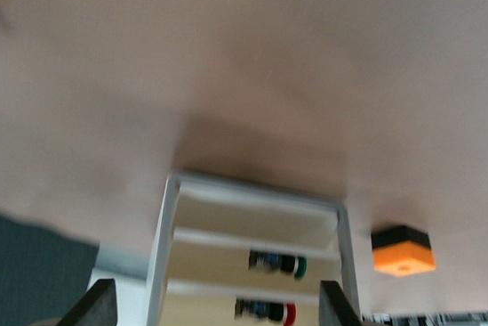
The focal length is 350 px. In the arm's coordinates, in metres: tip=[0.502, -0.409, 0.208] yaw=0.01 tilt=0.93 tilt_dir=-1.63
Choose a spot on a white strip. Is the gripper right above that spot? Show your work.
White strip: pixel (184, 235)
Going straight down, the gripper lands at: (245, 19)
Gap right in the image: about -0.075 m
Gap up in the image: about -0.258 m
Image right, in the arm's axes = (cos(yaw), sin(yaw)) = (cos(0.01), sin(0.01)) = (1.000, 0.010)
Image up, in the arm's axes = (-sin(yaw), cos(yaw)) = (-0.010, 1.000)
Move = gap right * image right + gap up * image up = -0.075 * (1.000, 0.010) + (-0.258) * (-0.010, 1.000) = (-0.072, -0.259) m
Target = tip + move = (0.502, -0.409) + (-0.072, -0.259) = (0.430, -0.668) m
Distance to move = sqrt((-0.072)^2 + (-0.259)^2) = 0.269 m
Lined up (within 0.02 m)? 0.269 >= 0.02, so no
